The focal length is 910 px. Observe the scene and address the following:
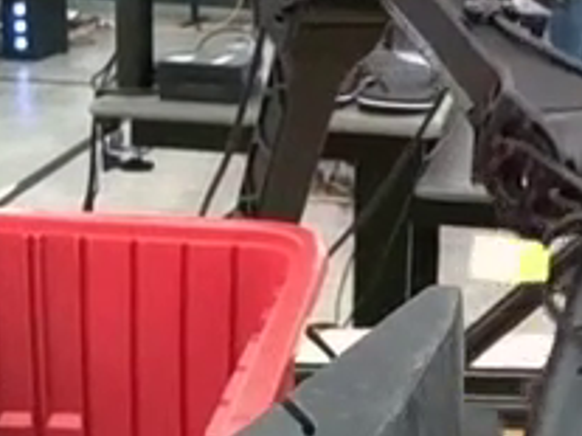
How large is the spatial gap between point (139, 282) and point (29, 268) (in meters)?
0.071

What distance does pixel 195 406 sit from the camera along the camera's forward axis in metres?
0.643

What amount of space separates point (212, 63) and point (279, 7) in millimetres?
702

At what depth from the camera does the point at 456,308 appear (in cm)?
9.7

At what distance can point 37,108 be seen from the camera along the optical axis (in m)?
5.193

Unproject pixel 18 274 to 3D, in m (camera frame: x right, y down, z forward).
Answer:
(-0.167, 0.034, 0.650)

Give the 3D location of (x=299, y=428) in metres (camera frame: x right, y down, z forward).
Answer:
(0.001, 0.016, 0.072)

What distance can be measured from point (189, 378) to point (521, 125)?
33.3 centimetres

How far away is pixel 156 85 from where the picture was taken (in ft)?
4.248

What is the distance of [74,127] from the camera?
4846 millimetres

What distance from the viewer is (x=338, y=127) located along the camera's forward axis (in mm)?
1168

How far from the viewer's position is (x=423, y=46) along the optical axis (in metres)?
0.473

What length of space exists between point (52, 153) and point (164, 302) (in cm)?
392.5

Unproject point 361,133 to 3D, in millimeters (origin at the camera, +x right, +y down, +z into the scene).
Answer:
(93, -107, 1173)

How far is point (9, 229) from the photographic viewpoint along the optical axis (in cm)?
64.7

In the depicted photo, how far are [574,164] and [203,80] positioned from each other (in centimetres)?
94.4

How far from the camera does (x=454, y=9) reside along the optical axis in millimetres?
461
